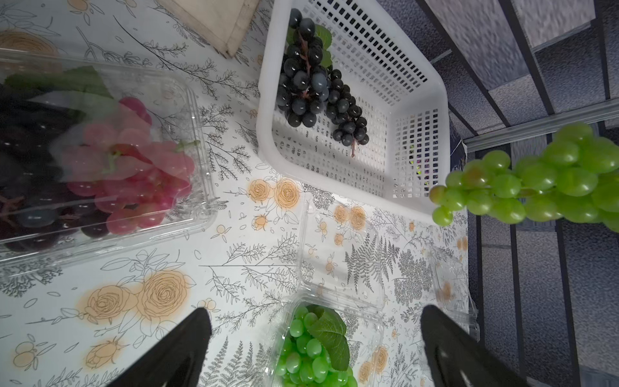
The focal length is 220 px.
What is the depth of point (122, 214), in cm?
16.0
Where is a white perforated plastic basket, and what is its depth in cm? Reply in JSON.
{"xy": [394, 170], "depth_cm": 43.7}
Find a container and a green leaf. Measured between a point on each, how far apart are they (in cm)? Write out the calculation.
Container: pixel (100, 157), depth ~ 14.5 cm
Green leaf: pixel (327, 329), depth ~ 27.0 cm
Difference across the image ~ 24.2 cm
Depth difference = 27.0 - 14.5 = 12.5 cm
Straight-line distance = sqrt(difference across the image**2 + depth difference**2) = sqrt(24.2**2 + 12.5**2) = 27.2 cm
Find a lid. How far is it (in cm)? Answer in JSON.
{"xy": [342, 249], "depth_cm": 36.0}
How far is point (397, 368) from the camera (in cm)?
41.1
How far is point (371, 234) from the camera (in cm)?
40.5
